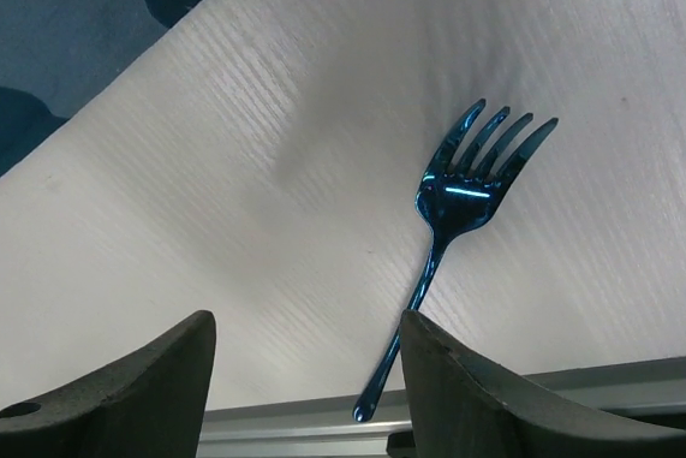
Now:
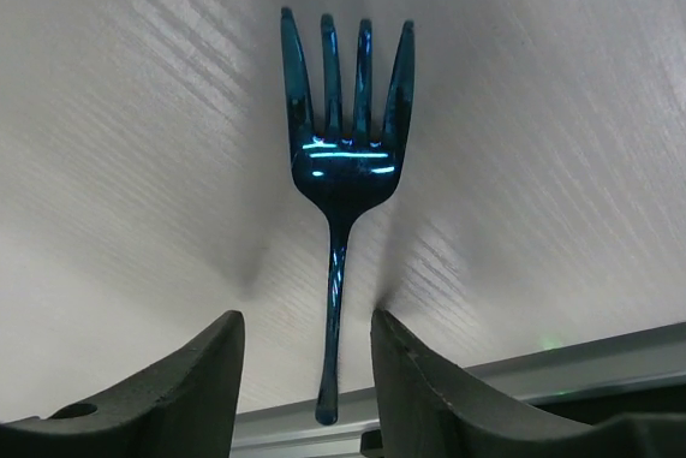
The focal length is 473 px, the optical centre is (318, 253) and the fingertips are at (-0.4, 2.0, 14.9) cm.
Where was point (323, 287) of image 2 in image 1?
[407, 293]
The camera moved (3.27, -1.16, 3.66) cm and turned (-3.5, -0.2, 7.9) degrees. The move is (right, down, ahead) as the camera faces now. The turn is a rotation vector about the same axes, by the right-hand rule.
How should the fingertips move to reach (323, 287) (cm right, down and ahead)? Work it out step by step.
In image 1: (407, 293)
Lens distortion: small
With the camera's turn undone = (407, 293) rotated by (3.5, 0.2, -7.9) degrees = (411, 251)
Disparity in x = 411 − 323 = 88 px
Pixels from centre = 411 − 318 = 93 px
Depth = (focal length × move right − pixels from centre × move ahead) ÷ disparity = (473 × 3.27 − 93 × 3.66) ÷ 88 = (1546.71 − 340.38) ÷ 88 = 1206.33 ÷ 88 = 13.7 cm
Right of the camera = (x − centre x) × depth ÷ focal length = (323 − 318) × 13.7 ÷ 473 = 0.1 cm
Down from the camera = (y − centre y) × depth ÷ focal length = (287 − 253) × 13.7 ÷ 473 = 1.0 cm
Offset = (right, down, depth) − fingertips = (0.1, 1.0, 13.7) − (-0.4, 2.0, 14.9) = (0.5, -1.0, -1.2) cm
Between the fingers? maybe
